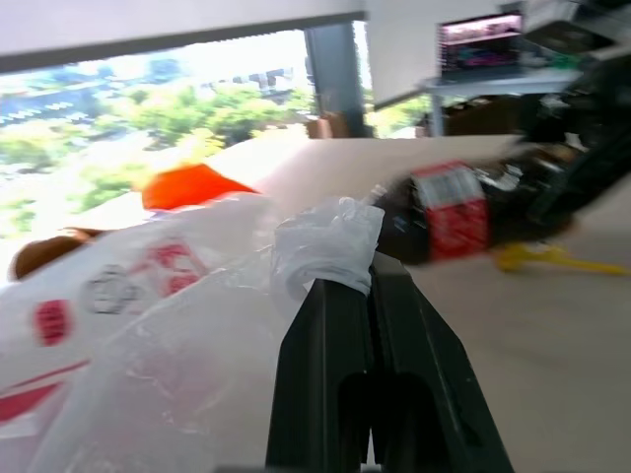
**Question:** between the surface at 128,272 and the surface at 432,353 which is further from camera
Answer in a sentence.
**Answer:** The surface at 128,272 is the farther one.

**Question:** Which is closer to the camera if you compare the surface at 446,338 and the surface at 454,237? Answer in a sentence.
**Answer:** The surface at 446,338 is closer.

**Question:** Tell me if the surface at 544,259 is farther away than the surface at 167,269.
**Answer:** Yes.

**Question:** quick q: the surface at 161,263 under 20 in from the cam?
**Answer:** Yes.

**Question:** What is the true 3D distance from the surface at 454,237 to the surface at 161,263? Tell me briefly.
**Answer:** Somewhere around 6.6 in.

